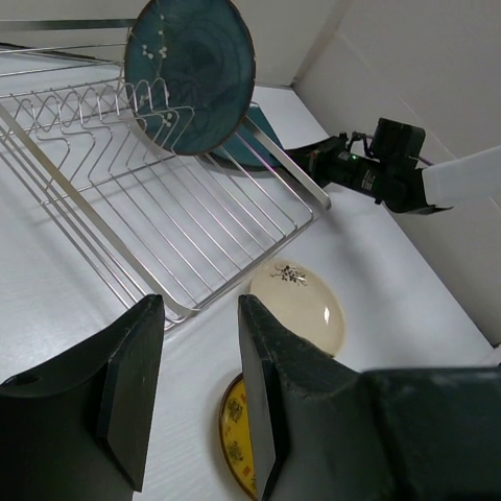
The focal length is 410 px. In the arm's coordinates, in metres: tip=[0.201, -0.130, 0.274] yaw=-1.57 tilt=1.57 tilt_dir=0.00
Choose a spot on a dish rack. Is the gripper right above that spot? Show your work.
Dish rack: at (168, 224)
Spot straight below the gripper: (70, 460)
Error right in the image ≈ 0.065 m
Error up in the image ≈ 0.294 m
Image right, in the arm's axes = (cos(yaw), sin(yaw)) = (cos(-1.57), sin(-1.57)) = (0.001, -1.000)
Image up, in the arm's axes = (-sin(yaw), cos(yaw)) = (1.000, 0.001)
Move = error right × image right + error up × image up = 0.065 × (0.001, -1.000) + 0.294 × (1.000, 0.001) = (0.294, -0.065) m
New position = tip + move = (0.201, -0.130) + (0.294, -0.065) = (0.495, -0.195) m
Distance to move = √(0.294² + (-0.065)²) = 0.301 m
Lined up (within 0.02 m)? 0.301 ≥ 0.02, so no
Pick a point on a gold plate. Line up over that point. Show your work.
Gold plate: at (234, 422)
Spot straight below the gripper: (70, 460)
Error right in the image ≈ 0.153 m
Error up in the image ≈ 0.048 m
Image right, in the arm's axes = (cos(yaw), sin(yaw)) = (cos(-1.57), sin(-1.57)) = (0.001, -1.000)
Image up, in the arm's axes = (-sin(yaw), cos(yaw)) = (1.000, 0.001)
Move = error right × image right + error up × image up = 0.153 × (0.001, -1.000) + 0.048 × (1.000, 0.001) = (0.048, -0.153) m
New position = tip + move = (0.201, -0.130) + (0.048, -0.153) = (0.249, -0.283) m
Distance to move = √(0.048² + (-0.153)²) = 0.160 m
Already lined up (within 0.02 m)? 0.160 ≥ 0.02, so no
